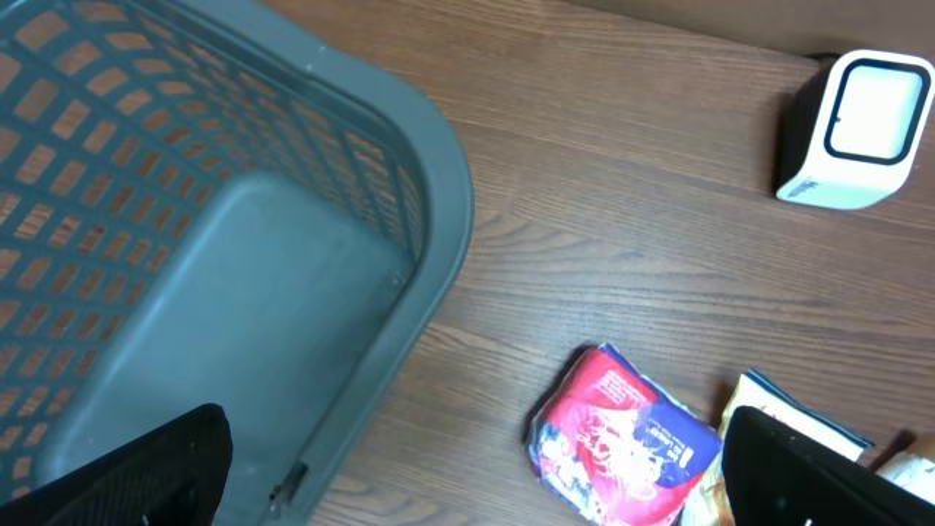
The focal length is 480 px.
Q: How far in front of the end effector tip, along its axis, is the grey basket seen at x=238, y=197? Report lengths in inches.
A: 14.8
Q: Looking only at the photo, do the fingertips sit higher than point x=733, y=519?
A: yes
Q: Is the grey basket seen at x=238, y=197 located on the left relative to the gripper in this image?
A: yes
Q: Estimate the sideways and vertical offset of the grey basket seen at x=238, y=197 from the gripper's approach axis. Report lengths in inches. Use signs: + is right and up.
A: -8.9, -2.9
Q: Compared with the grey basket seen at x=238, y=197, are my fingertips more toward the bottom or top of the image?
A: bottom
